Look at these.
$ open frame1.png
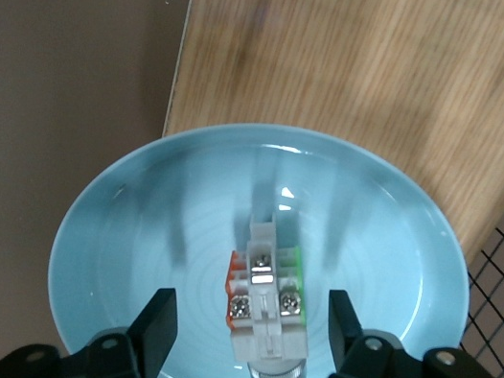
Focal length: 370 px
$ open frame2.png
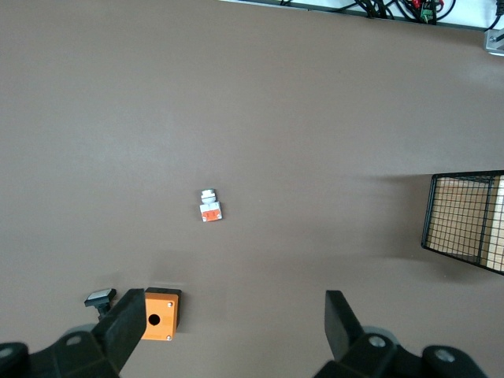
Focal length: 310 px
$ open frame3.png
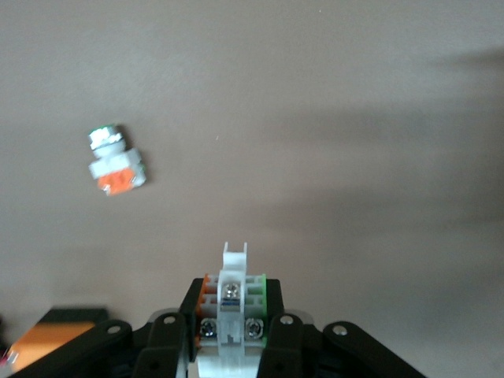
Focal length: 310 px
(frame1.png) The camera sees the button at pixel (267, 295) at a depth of 14.0 cm.
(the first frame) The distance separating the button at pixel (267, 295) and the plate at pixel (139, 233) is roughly 6.5 cm.
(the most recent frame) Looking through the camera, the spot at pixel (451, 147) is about 30.6 cm away.
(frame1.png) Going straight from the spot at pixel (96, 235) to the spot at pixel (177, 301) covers 5.3 cm.
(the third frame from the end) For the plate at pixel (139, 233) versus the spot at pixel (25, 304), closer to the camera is the plate at pixel (139, 233).
